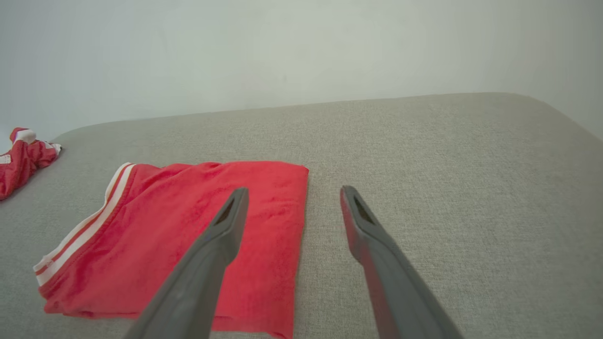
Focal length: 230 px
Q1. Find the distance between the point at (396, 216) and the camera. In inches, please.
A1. 8.6in, roughly.

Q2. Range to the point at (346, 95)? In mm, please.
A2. Estimated at 572mm.

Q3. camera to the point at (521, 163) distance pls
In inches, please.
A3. Close to 9.8in.

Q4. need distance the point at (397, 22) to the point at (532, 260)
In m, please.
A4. 0.484m or so.

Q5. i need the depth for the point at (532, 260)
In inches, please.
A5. Approximately 7.0in.

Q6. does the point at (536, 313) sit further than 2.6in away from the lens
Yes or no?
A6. Yes.

